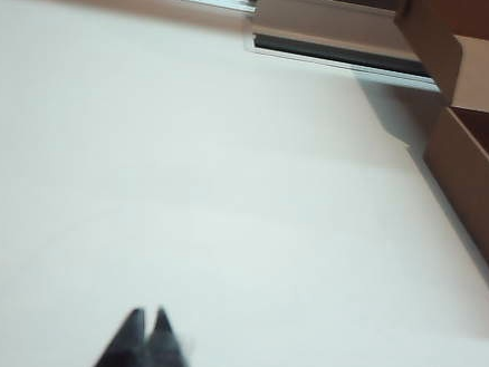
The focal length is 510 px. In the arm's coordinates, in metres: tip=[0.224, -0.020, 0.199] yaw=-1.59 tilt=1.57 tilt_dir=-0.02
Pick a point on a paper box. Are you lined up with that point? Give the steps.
Paper box: pixel (485, 201)
Going straight down, the gripper lands: below the picture
Gap right in the picture ≈ 0.270 m
Gap up in the picture ≈ 0.277 m
Picture right, in the arm's axes = (cos(yaw), sin(yaw)) = (cos(-1.59), sin(-1.59)) = (-0.019, -1.000)
Picture up, in the arm's axes = (-sin(yaw), cos(yaw)) = (1.000, -0.019)
Move = gap right * picture right + gap up * picture up = 0.270 * (-0.019, -1.000) + 0.277 * (1.000, -0.019) = (0.272, -0.275) m
Goal = tip + move = (0.224, -0.020) + (0.272, -0.275) = (0.496, -0.295) m
Length of the move = sqrt(0.272^2 + (-0.275)^2) = 0.387 m
Lined up (within 0.02 m)? 0.387 >= 0.02, so no
